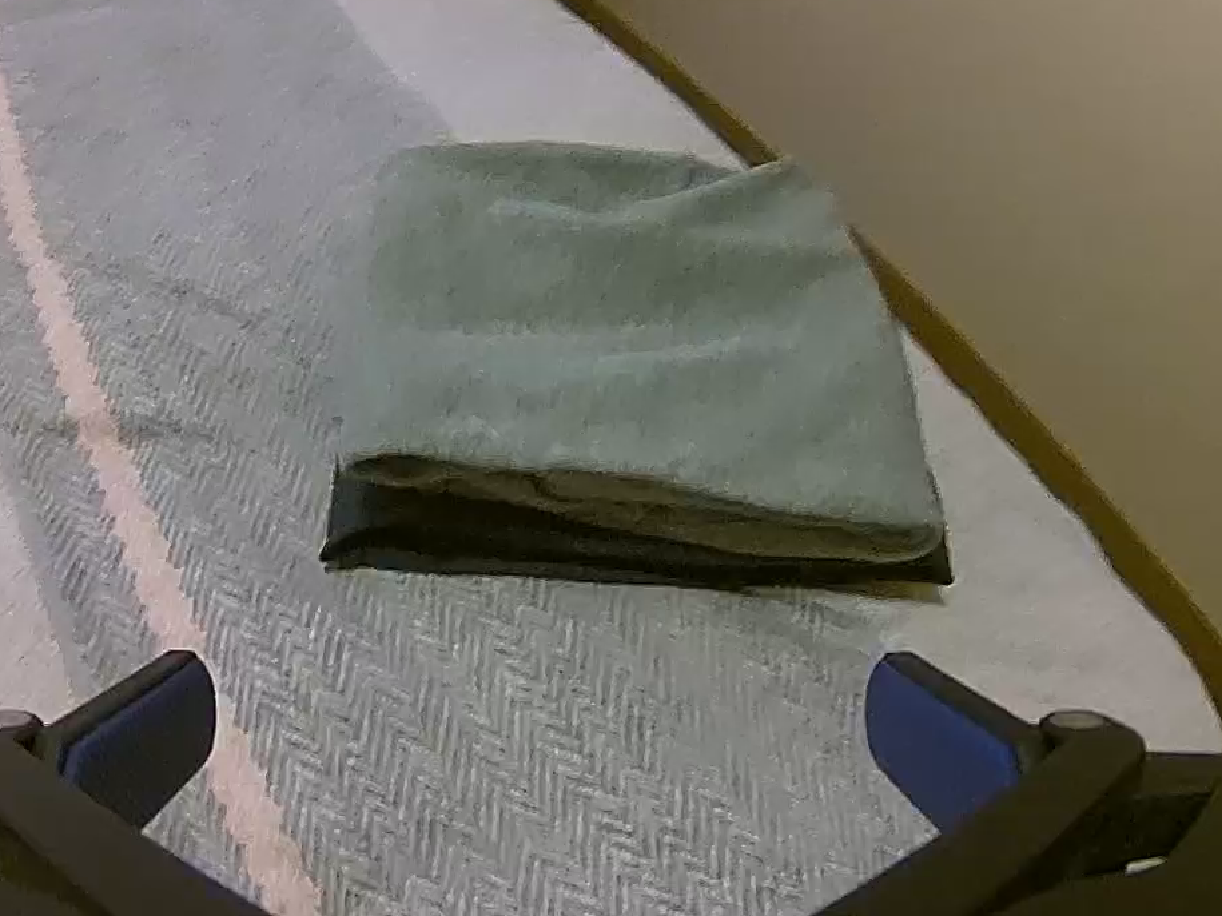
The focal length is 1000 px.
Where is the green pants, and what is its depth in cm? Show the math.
Location: (637, 335)
Endpoints: (331, 349), (914, 381)
Span in pixels = √((914 - 331)² + (381 - 349)²) = 584 px
Physical span ≈ 29.7 cm
Distance from the camera = focal length × physical span / span in pixels = 1000 × 29.7 / 584 = 50.9 cm
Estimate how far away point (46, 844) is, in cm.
6.8
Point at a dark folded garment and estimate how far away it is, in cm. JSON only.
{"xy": [637, 542], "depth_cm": 47.3}
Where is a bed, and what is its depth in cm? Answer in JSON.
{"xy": [437, 776], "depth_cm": 40.2}
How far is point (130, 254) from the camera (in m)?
0.586
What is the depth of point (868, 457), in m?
0.470
